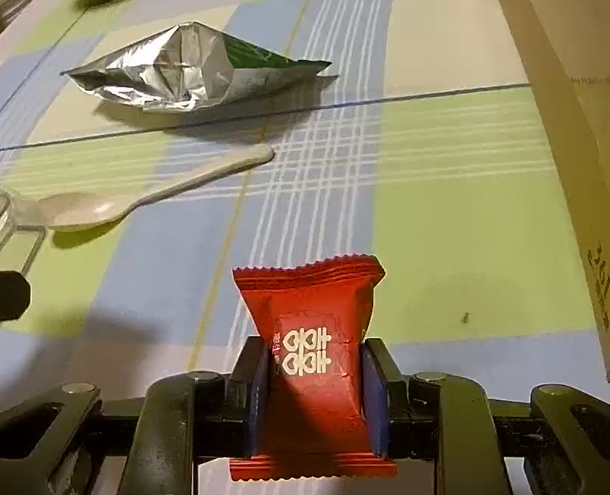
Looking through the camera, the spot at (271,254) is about 29 cm away.
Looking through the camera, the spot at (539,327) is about 22 cm away.
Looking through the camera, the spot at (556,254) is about 24 cm away.
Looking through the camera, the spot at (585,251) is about 22 cm away.
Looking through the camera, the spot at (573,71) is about 20 cm away.
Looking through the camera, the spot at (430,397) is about 10 cm away.
